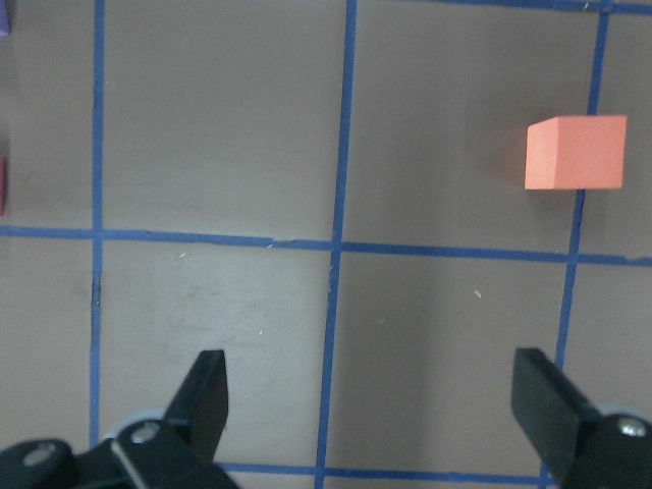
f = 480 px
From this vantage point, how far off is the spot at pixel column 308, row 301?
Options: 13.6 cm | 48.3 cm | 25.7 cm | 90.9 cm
48.3 cm

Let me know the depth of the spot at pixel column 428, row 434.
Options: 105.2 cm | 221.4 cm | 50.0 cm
50.0 cm

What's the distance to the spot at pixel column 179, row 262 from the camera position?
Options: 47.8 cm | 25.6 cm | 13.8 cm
47.8 cm

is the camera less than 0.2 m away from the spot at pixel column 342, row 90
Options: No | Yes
No

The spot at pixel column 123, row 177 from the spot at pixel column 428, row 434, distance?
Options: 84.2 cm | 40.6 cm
40.6 cm

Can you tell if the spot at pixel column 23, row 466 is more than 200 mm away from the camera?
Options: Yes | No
No

